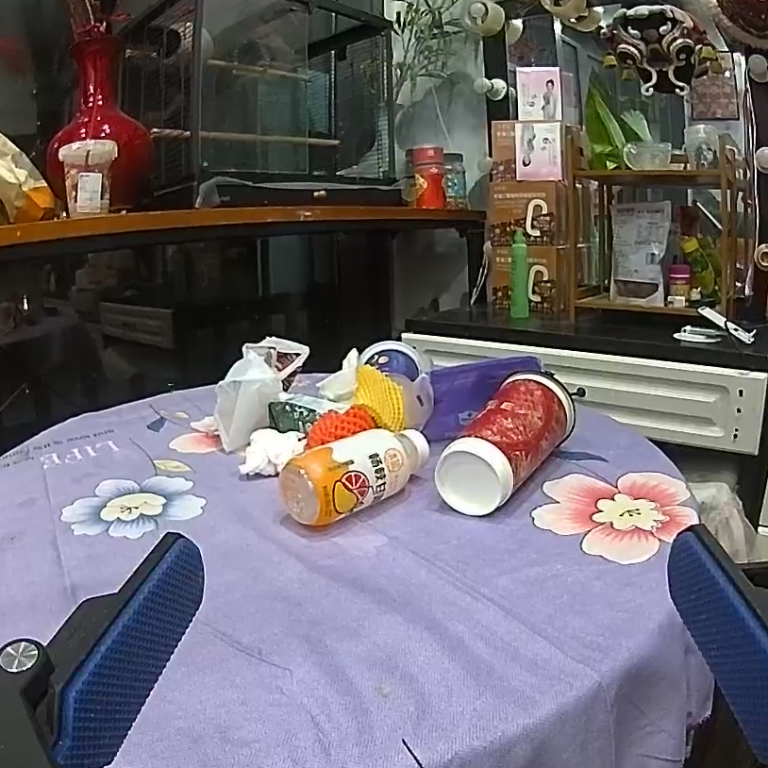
**Question:** Find the true width of the red cup. Answer in metres.
**Answer:** 0.067

**Question:** Give an estimate of the distance between the round bench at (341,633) and the orange bottle at (355,477). Answer in metres.
**Answer:** 0.149

**Question:** How far does the camera sit from the white plastic bag, in metres?
**Answer:** 0.597

**Question:** How far apart are the red cup at (510,440) and the white plastic bag at (251,388) in real space, point to point, in metres?
**Answer:** 0.289

